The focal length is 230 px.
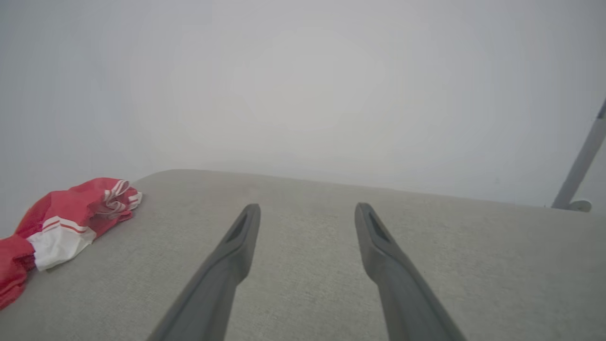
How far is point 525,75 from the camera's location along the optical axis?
400mm

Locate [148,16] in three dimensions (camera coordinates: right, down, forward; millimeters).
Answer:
(-399, -394, 591)

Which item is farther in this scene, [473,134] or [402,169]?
[402,169]

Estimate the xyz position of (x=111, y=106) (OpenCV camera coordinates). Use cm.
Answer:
(-68.6, -22.3, 82.6)

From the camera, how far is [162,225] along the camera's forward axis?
0.399 metres

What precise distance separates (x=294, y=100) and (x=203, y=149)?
1.232 feet

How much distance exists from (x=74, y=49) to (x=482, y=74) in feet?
3.826

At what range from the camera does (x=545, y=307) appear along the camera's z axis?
21.2 cm

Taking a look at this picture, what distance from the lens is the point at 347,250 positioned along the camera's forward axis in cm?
29.9

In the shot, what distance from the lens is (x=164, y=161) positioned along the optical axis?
0.845m

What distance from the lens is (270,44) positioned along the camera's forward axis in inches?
20.51

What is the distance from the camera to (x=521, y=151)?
1.489 ft

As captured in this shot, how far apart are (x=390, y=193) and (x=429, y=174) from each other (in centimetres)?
19.2

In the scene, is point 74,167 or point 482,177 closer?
point 482,177

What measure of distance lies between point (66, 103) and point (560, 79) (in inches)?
51.73

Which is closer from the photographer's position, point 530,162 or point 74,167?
point 530,162

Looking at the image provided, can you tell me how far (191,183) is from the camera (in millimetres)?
532

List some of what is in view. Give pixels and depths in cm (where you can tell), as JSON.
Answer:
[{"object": "grey metal pole", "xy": [582, 161]}, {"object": "garment", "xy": [71, 218], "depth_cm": 36.5}]
